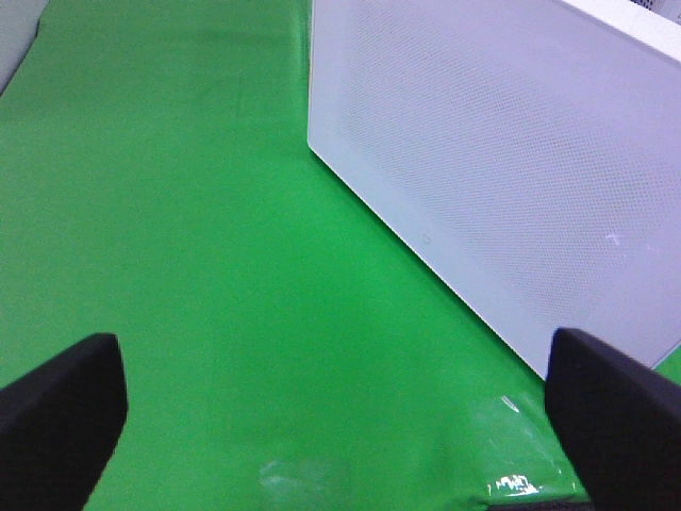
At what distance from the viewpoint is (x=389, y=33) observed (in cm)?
38.1

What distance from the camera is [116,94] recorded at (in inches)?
24.54

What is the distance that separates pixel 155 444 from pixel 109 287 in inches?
5.68

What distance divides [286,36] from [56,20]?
1.028 ft

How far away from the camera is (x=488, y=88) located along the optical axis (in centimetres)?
32.6

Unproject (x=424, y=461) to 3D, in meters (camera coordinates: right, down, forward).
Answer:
(0.059, 0.157, 0.363)

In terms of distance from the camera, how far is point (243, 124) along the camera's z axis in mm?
600

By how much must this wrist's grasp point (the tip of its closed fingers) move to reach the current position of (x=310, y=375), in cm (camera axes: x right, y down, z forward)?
(-2.1, 7.7, 27.9)

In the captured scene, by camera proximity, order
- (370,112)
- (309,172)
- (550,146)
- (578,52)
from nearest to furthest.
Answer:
1. (578,52)
2. (550,146)
3. (370,112)
4. (309,172)

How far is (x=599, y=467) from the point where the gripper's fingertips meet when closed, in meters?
0.056

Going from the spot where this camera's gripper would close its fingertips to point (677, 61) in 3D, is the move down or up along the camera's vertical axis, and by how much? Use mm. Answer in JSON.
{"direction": "up", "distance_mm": 107}

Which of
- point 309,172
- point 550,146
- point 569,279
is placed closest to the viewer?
point 550,146

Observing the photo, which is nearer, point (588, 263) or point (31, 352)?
point (588, 263)

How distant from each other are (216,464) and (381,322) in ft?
0.537

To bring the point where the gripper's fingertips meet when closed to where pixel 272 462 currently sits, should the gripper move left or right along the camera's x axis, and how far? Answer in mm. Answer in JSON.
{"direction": "left", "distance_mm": 44}

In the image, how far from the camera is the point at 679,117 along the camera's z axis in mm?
241

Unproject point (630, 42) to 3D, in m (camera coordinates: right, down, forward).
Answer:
(0.135, -0.088, 0.245)

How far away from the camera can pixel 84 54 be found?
26.53 inches

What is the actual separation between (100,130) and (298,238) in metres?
0.266

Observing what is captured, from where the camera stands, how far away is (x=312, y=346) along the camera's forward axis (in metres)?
0.416

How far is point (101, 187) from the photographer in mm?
520

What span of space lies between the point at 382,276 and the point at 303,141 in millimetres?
200

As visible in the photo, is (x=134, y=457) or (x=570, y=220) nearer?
(x=570, y=220)

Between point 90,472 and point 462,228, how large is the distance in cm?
33.5

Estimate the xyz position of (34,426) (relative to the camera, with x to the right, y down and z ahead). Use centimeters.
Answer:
(-5.0, 3.2, 8.7)

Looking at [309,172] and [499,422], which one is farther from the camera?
[309,172]

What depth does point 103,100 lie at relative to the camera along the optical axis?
614 millimetres
